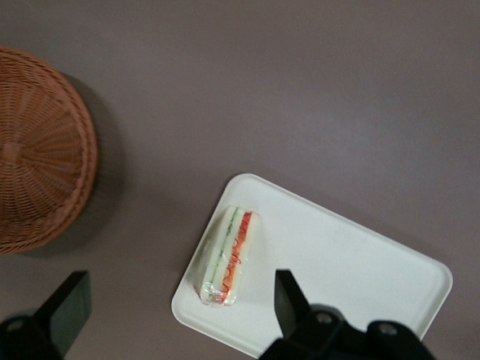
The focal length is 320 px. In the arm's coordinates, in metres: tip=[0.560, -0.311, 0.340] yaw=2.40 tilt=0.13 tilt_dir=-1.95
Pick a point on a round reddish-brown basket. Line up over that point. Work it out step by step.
Round reddish-brown basket: pixel (29, 148)
Where the gripper would land: (223, 192)
Error right in the image: about -0.294 m
Error up in the image: about 0.071 m
Image right, in the arm's axes = (cos(yaw), sin(yaw)) = (cos(2.40), sin(2.40)) = (-0.737, 0.675)
Image up, in the arm's axes = (-sin(yaw), cos(yaw)) = (-0.675, -0.737)
Move = error right * image right + error up * image up = -0.294 * (-0.737, 0.675) + 0.071 * (-0.675, -0.737) = (0.169, -0.251) m
Target = tip + move = (0.560, -0.311) + (0.169, -0.251) = (0.729, -0.562) m
Length of the move = sqrt(0.169^2 + (-0.251)^2) = 0.303 m
Already lined up (within 0.02 m)? 0.303 >= 0.02, so no
